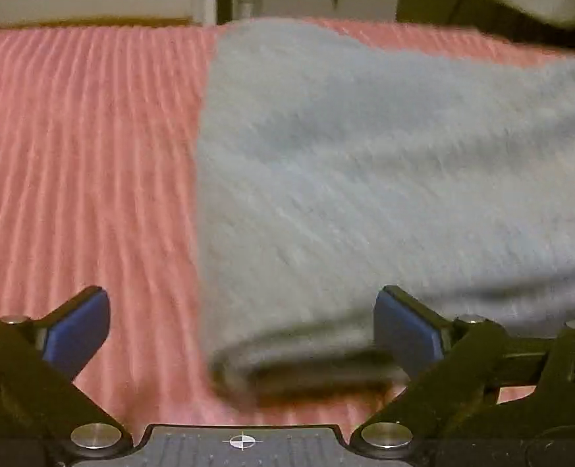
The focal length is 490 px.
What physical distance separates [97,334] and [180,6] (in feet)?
5.818

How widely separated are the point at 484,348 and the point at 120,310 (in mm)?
172

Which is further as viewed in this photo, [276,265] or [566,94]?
[566,94]

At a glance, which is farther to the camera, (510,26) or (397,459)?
(510,26)

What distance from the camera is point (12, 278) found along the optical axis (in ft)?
0.721

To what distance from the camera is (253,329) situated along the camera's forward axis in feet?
0.550

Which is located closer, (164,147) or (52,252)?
(52,252)

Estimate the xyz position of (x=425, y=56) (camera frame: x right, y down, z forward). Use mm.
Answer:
(105, -129, 344)

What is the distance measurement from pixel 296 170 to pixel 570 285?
0.137m

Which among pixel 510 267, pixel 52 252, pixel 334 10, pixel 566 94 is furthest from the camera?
pixel 334 10

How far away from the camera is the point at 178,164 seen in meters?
0.303

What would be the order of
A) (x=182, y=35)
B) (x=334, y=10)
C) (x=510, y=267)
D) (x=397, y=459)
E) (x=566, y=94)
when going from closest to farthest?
(x=397, y=459), (x=510, y=267), (x=566, y=94), (x=182, y=35), (x=334, y=10)

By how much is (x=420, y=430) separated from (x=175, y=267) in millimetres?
189

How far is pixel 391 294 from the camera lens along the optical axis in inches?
5.25

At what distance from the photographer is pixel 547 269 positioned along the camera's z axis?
0.600 ft

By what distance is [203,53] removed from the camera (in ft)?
1.431

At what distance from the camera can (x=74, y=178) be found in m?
0.283

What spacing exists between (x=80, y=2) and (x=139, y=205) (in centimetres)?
169.8

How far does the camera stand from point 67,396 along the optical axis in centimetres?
7.1

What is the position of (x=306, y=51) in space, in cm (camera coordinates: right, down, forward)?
(1.4, -11.8, 30.8)

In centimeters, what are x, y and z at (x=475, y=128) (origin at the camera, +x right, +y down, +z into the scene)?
(11.2, -5.9, 27.3)

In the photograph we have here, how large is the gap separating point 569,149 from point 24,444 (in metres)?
0.306

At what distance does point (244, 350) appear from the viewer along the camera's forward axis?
17.1cm
